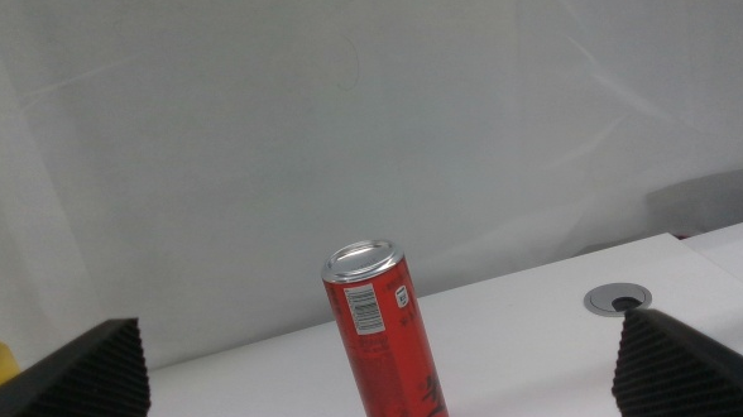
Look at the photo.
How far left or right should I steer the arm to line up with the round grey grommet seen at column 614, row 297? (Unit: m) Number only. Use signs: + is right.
+0.213

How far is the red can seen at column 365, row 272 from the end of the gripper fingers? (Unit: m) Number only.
0.219

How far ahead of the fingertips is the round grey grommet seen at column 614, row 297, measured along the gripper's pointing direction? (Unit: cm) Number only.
34.6

